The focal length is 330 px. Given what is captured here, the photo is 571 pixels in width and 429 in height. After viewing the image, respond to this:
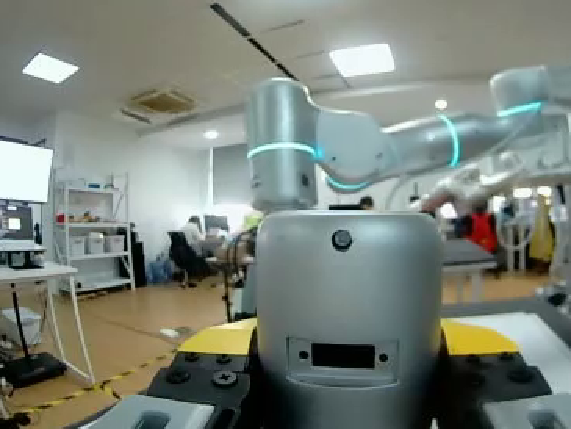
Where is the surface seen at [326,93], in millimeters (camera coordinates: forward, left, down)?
(3944, -479, -1518)

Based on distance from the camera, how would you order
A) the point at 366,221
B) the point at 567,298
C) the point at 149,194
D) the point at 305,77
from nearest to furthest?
1. the point at 366,221
2. the point at 567,298
3. the point at 305,77
4. the point at 149,194

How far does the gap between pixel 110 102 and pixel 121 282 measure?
2.495 m

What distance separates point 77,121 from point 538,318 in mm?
5416

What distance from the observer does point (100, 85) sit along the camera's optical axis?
339.3 cm

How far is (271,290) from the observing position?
0.084m

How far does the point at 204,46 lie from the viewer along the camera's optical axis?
2.826m

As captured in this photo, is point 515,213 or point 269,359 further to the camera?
point 515,213

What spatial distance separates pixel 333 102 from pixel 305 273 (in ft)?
14.237

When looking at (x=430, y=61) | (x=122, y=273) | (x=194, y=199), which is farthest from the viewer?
(x=194, y=199)

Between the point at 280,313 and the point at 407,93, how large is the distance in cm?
422.1

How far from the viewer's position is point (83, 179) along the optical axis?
4.199m

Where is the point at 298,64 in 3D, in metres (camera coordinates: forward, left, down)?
(3.300, -0.088, -1.589)

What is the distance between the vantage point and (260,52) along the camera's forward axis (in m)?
3.012

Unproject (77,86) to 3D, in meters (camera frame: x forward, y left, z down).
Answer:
(3.302, 2.673, -1.432)

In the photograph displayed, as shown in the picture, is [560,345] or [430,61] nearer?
[560,345]

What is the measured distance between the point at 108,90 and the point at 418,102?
4.084m

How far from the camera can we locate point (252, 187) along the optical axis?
1.503 feet

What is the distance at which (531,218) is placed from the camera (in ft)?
12.878

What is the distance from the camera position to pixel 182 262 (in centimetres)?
529.6

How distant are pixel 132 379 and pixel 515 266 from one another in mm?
4850

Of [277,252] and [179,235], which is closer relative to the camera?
[277,252]

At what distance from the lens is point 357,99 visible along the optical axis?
4.011 metres
